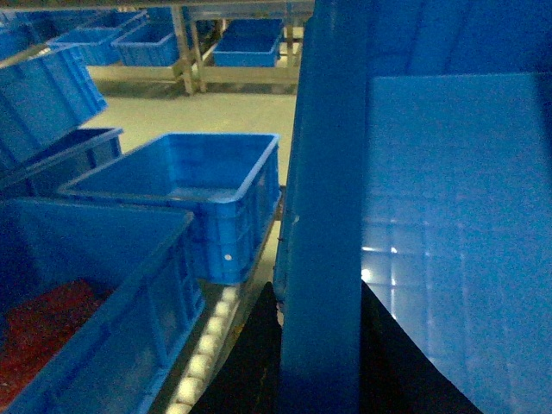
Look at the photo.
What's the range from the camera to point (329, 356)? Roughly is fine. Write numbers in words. seven centimetres
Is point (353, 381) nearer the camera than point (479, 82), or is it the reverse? point (353, 381)
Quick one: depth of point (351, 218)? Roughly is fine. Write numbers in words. eight centimetres
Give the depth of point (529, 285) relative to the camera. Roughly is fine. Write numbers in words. twenty-two centimetres
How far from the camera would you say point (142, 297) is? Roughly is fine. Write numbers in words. thirty-eight centimetres
